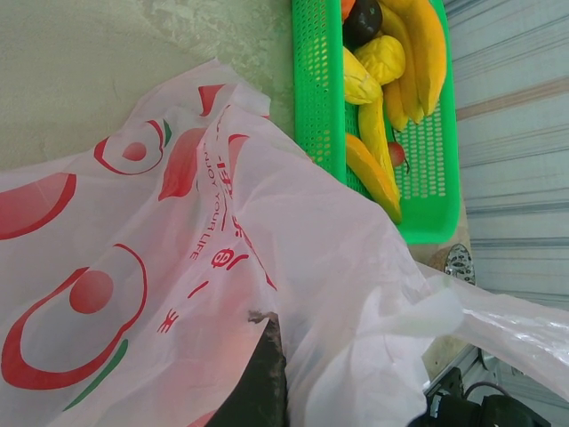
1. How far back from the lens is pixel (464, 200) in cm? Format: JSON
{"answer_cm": 79.5}
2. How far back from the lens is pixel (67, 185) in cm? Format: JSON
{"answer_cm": 24.8}
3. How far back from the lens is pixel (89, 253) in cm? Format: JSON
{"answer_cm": 24.3}
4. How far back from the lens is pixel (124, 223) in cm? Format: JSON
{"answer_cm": 25.6}
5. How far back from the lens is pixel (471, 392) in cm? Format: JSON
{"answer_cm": 67.8}
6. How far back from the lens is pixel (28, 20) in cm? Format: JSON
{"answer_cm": 25.1}
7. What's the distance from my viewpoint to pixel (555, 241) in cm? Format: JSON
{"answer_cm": 68.1}
